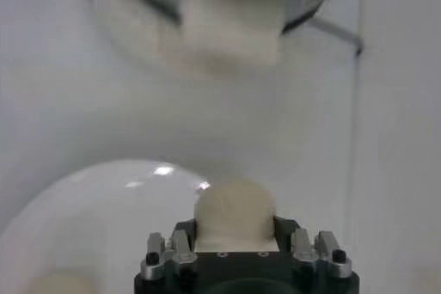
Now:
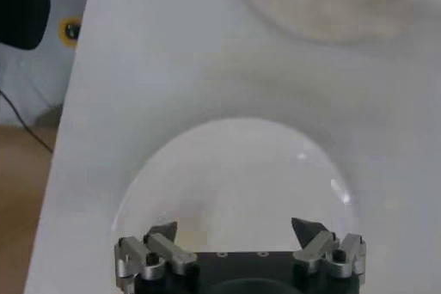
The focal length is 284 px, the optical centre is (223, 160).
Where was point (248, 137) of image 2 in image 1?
[128, 178]
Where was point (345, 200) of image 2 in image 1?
hidden
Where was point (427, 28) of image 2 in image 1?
[297, 57]
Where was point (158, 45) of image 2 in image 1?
[22, 94]
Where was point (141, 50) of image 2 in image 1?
[2, 101]
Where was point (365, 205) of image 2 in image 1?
hidden
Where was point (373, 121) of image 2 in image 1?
[257, 146]
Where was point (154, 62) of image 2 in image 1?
[19, 112]
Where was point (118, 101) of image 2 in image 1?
out of view
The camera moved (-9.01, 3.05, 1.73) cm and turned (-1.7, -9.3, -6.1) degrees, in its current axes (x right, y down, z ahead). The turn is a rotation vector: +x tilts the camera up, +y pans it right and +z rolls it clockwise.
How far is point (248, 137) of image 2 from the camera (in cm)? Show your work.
Same point in image 1: (128, 178)
Lens distortion: small
Without the rotation = (128, 178) rotated by (1.7, 9.3, 6.1) degrees = (176, 162)
Parallax in x = 176 - 248 = -72 px
Pixels from centre = 176 - 223 = -47 px
Depth = (focal length · move right - pixels from centre · move ahead) / parallax = (284 · (-9.01) - (-47) · 1.73) / (-72) = (-2558.84 - (-81.31)) / (-72) = -2477.53 / (-72) = 34.4 cm
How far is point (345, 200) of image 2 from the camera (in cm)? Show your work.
Same point in image 1: hidden, so can't triangulate
Depth by eye ≈ 37.5 cm
